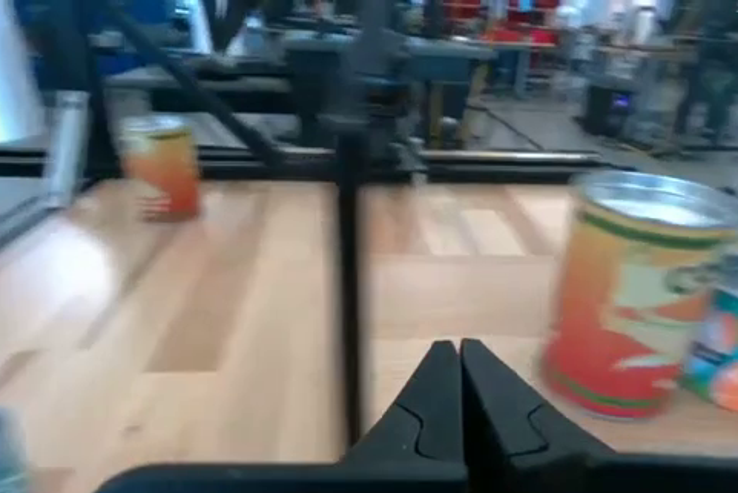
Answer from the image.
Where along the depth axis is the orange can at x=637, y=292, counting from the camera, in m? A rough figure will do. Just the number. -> 0.20
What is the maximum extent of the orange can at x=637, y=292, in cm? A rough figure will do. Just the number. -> 11
